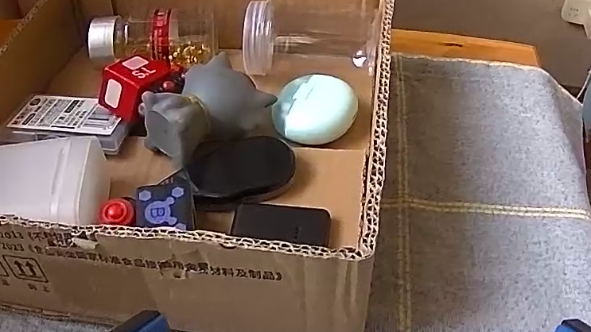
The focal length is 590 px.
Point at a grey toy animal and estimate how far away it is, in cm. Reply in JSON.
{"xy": [222, 106], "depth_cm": 33.0}
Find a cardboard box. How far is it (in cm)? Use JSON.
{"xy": [213, 282], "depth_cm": 24.1}
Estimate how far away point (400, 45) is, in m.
0.478
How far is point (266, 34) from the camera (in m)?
0.387
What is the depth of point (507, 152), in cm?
39.7
